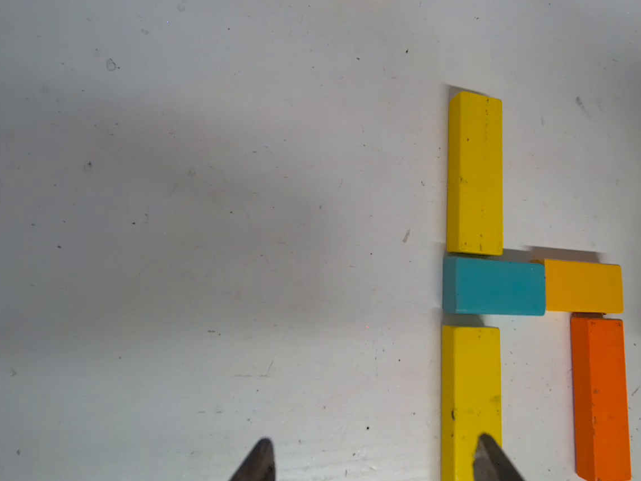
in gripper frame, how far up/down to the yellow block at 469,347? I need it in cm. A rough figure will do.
down by 5 centimetres
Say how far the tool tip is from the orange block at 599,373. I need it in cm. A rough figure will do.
20 centimetres
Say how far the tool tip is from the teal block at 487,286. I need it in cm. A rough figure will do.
14 centimetres
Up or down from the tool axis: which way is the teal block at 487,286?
down
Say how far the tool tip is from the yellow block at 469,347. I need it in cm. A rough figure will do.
12 centimetres
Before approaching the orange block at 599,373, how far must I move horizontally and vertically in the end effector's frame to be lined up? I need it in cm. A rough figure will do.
right by 14 centimetres, down by 8 centimetres
